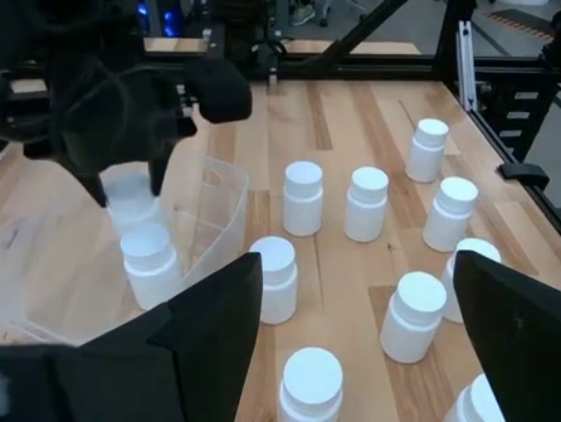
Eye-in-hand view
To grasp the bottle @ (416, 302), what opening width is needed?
3.7 cm

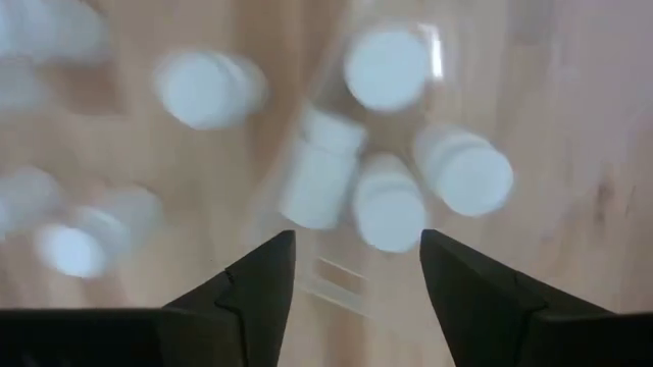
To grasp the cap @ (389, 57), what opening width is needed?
3.7 cm

